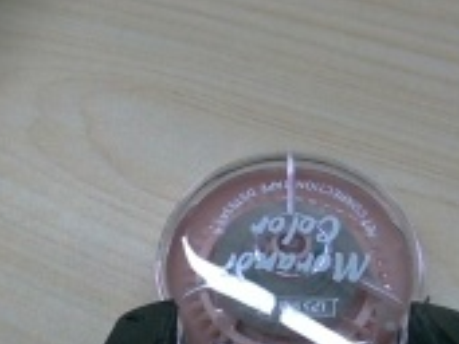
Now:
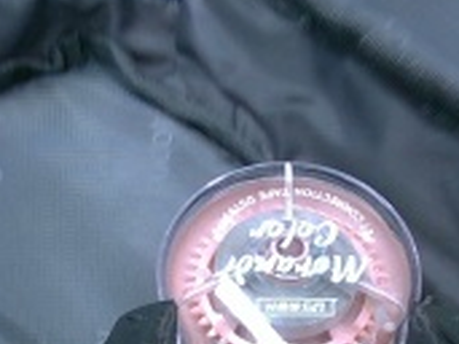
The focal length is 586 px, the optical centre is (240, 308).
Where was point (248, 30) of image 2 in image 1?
out of view
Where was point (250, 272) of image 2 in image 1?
moved
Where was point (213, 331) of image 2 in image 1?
moved
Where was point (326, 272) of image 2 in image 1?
moved
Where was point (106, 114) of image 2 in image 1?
out of view
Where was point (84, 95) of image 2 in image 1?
out of view
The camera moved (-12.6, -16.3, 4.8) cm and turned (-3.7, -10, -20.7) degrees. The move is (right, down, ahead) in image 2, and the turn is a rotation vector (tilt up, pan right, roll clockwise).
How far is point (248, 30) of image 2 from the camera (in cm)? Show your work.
In image 1: out of view, so can't triangulate
Depth by eye ~ 15.4 cm
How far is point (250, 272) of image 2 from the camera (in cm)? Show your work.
In image 1: it moved, so can't triangulate
Depth by eye ~ 9.8 cm
